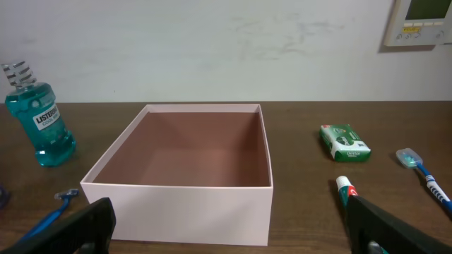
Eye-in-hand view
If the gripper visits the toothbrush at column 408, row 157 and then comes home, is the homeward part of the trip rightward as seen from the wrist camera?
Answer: No
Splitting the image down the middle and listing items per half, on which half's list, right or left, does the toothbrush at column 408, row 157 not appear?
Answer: Left
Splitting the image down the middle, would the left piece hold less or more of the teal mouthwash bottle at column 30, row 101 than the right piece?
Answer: More
